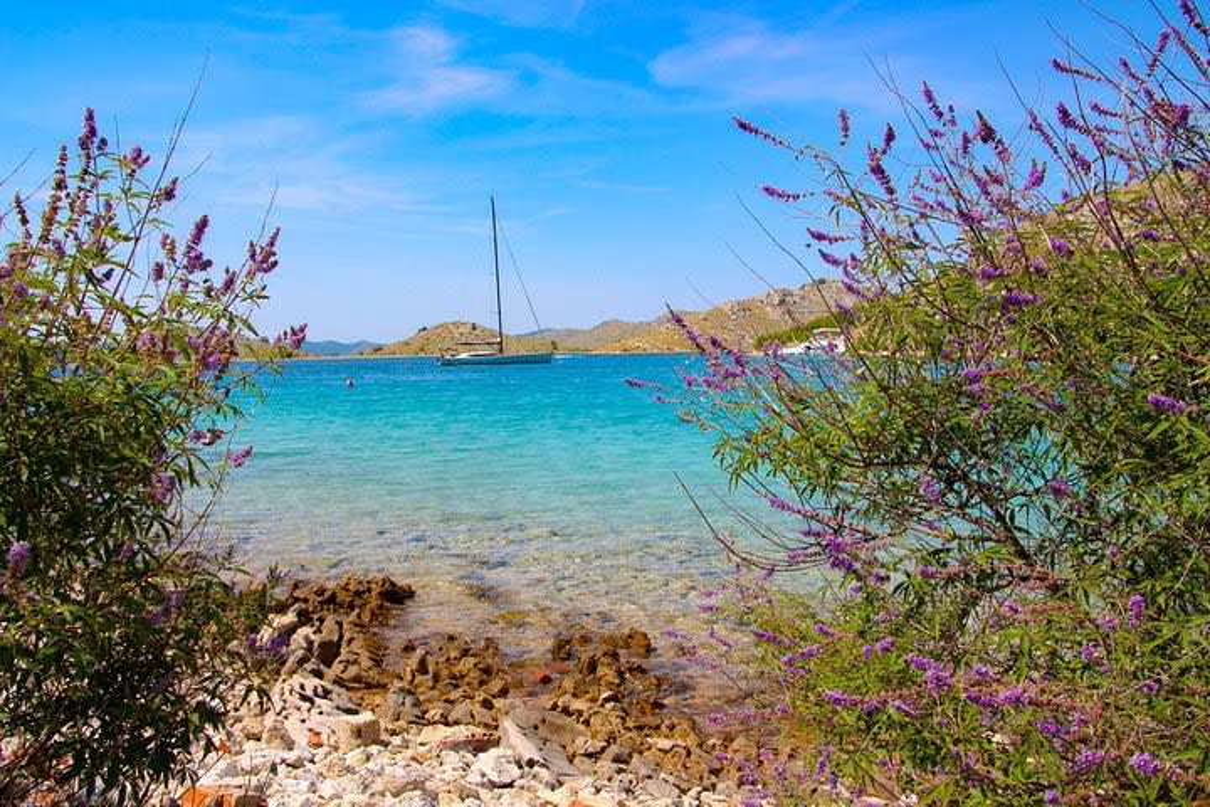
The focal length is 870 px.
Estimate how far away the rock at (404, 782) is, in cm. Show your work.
Edges: (382, 783), (426, 780)
Physical size ≈ 29.0 cm
Apparent size = √((426 - 382)² + (783 - 780)²) = 44 px
Depth = focal length × physical size / apparent size = 870 × 29.0 / 44 = 573.4 cm
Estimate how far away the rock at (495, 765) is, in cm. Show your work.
Edges: (469, 770), (522, 770)
Physical size ≈ 38.2 cm
Apparent size = 522 - 469 = 53 px
Depth = focal length × physical size / apparent size = 870 × 38.2 / 53 = 627.1 cm
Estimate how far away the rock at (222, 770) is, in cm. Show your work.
Edges: (202, 774), (240, 774)
Physical size ≈ 24.3 cm
Apparent size = 240 - 202 = 38 px
Depth = focal length × physical size / apparent size = 870 × 24.3 / 38 = 556.3 cm
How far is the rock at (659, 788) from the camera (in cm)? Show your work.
Edges: (642, 786), (679, 790)
Physical size ≈ 26.5 cm
Apparent size = √((679 - 642)² + (790 - 786)²) = 37 px
Depth = focal length × physical size / apparent size = 870 × 26.5 / 37 = 623.1 cm
